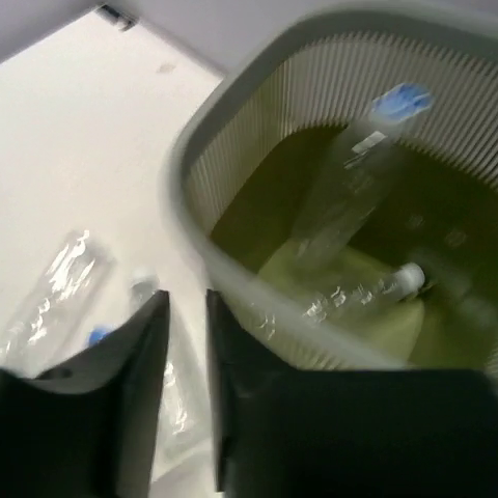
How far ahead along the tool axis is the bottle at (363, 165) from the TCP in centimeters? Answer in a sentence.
Along where the gripper points, the separation between its tips and the bottle at (363, 165) is 22.6 cm.

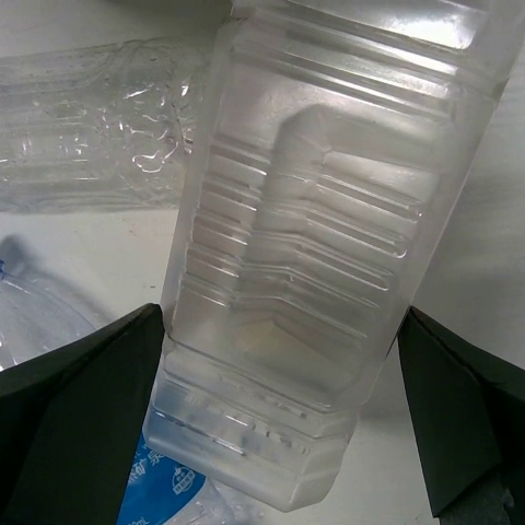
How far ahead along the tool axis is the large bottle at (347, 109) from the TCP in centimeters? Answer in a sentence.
Along where the gripper points, the separation between its tips and the large bottle at (347, 109) is 2.8 cm.

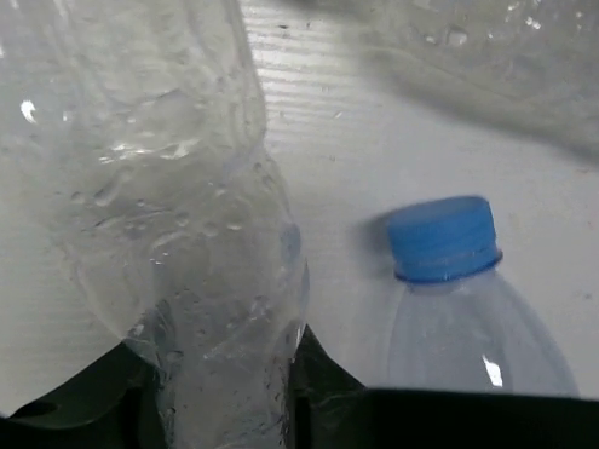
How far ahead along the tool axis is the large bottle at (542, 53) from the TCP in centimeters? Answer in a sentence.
Along where the gripper points, the separation between its tips and the large bottle at (542, 53) is 8.3 cm.

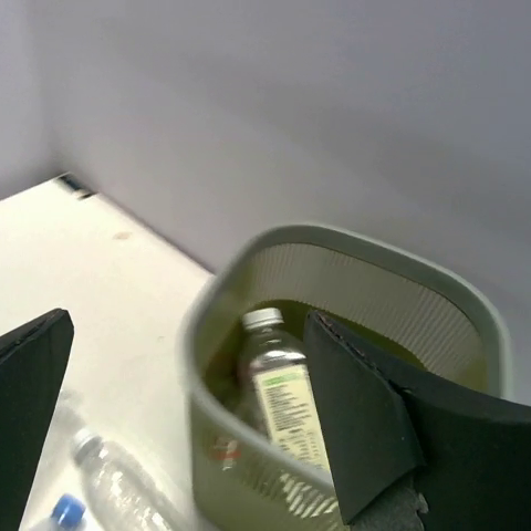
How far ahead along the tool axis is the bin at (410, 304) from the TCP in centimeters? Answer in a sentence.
Along where the gripper points, the separation between its tips and the bin at (410, 304) is 16.9 cm.

